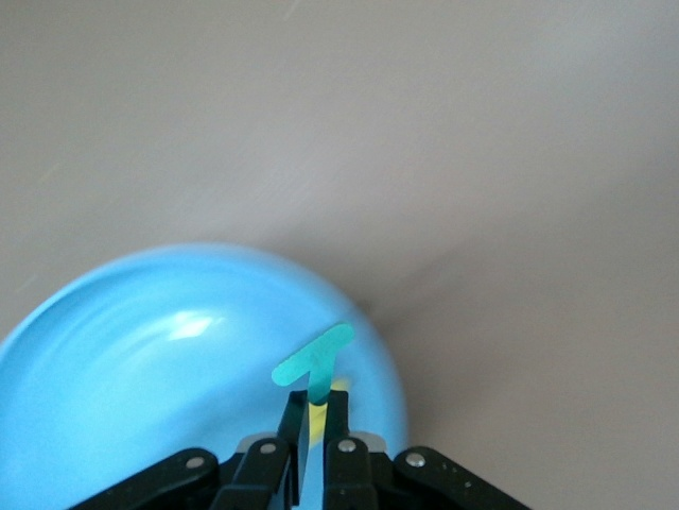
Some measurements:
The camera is 222 mm above the tabletop.
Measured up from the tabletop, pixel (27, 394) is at 15 mm.
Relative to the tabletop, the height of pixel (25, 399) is 15 mm.
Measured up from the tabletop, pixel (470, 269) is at 0 mm.
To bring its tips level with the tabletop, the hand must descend 59 mm.
